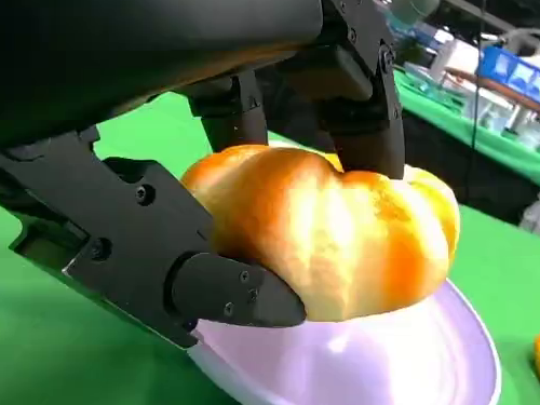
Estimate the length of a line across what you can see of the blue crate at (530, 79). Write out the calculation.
Actual size ≈ 6.4 cm
Edges: (523, 94), (536, 67)
Size in pixels = √((536 − 523)² + (94 − 67)²) = 30 px
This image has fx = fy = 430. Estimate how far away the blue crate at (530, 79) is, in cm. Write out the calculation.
Depth = focal length × actual size ÷ size in pixels = 430 × 6.4 ÷ 30 = 91.7 cm
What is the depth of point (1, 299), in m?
0.156
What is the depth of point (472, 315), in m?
0.254
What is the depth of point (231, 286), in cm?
9.9
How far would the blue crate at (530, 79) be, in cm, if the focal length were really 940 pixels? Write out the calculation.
Depth = focal length × actual size ÷ size in pixels = 940 × 6.4 ÷ 30 = 200.5 cm
